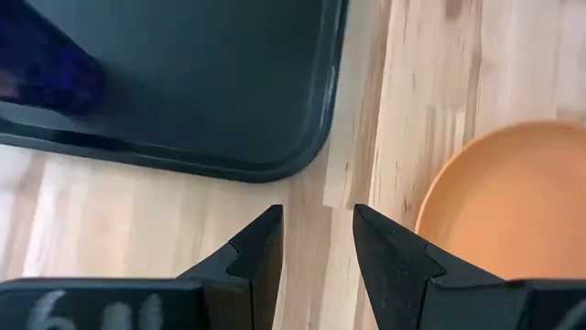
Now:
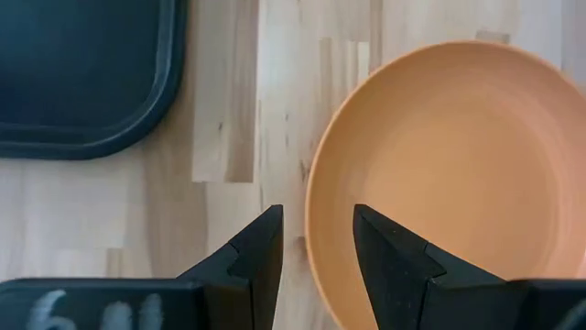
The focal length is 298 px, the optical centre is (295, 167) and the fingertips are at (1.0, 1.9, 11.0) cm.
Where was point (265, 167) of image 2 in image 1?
[377, 200]
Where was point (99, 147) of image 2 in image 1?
[264, 175]
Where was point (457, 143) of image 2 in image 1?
[535, 199]
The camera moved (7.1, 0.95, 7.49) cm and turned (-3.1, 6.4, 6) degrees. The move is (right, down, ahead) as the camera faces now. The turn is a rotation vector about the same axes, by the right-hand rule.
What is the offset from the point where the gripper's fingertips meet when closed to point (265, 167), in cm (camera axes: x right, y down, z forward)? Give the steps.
Same point in image 1: (377, 200)
Lens distortion: small
Without the rotation = (377, 200) rotated by (3.1, -6.4, -6) degrees = (344, 176)
Disparity in x = 344 - 265 = 79 px
Pixels from centre = 344 - 295 = 49 px
Depth = (focal length * move right - pixels from centre * move ahead) / disparity = (298 * 7.1 - 49 * 7.49) / 79 = (2115.8 - 367.01) / 79 = 1748.79 / 79 = 22.1 cm
Right of the camera = (x - centre x) * depth / focal length = (265 - 295) * 22.1 / 298 = -2.2 cm
Down from the camera = (y - centre y) * depth / focal length = (167 - 167) * 22.1 / 298 = 0.0 cm
Offset = (right, down, depth) - fingertips = (-2.2, 0.0, 22.1) - (1.0, 1.9, 11.0) = (-3.2, -1.9, 11.1) cm
Between the fingers? no
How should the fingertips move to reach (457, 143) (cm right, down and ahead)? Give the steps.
Same point in image 1: (535, 199)
Lens distortion: small, but there's too little parallax to triangulate reliably
Depth by eye ~ 24.1 cm
Right of the camera ~ 13.3 cm
Down from the camera ~ -2.0 cm
Offset = (right, down, depth) - fingertips = (13.3, -2.0, 24.1) - (1.0, 1.9, 11.0) = (12.3, -3.9, 13.1) cm
Between the fingers? no
